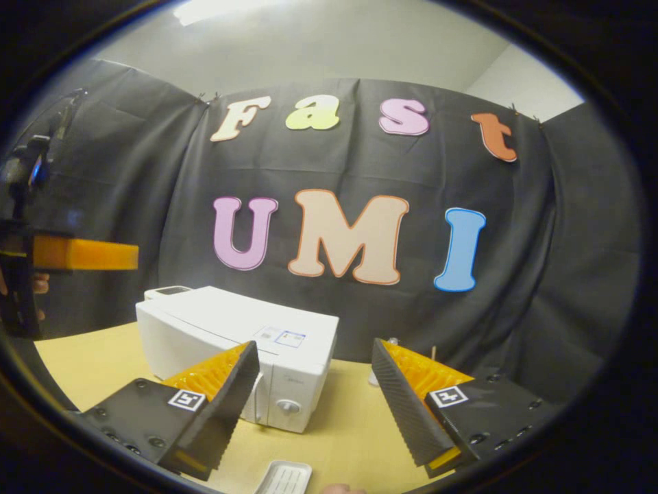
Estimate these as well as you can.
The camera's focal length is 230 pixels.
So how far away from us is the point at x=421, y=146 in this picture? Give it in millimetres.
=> 614 mm
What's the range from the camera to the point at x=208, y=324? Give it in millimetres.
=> 356 mm
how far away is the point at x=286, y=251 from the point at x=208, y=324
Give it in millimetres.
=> 396 mm
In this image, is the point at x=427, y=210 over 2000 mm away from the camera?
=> no
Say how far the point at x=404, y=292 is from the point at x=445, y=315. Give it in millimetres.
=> 186 mm
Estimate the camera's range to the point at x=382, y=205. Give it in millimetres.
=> 648 mm
